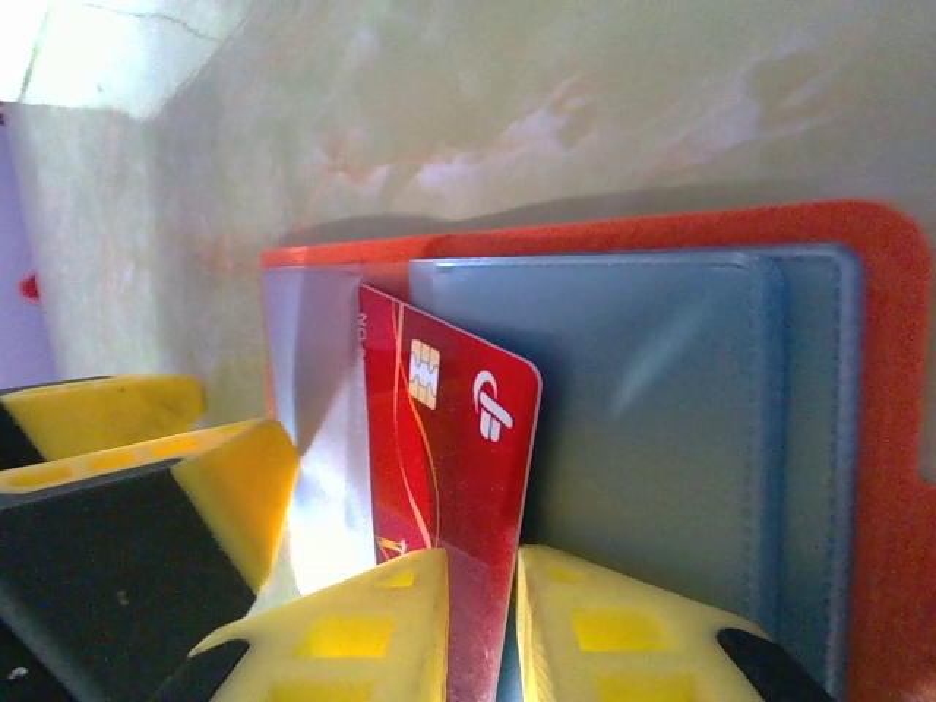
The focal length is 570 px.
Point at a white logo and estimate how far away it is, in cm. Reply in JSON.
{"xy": [495, 417], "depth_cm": 9.6}
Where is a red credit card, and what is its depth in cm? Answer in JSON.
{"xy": [454, 401], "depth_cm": 10.4}
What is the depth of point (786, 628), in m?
0.072
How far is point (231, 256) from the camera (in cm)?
18.3
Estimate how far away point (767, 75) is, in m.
0.066
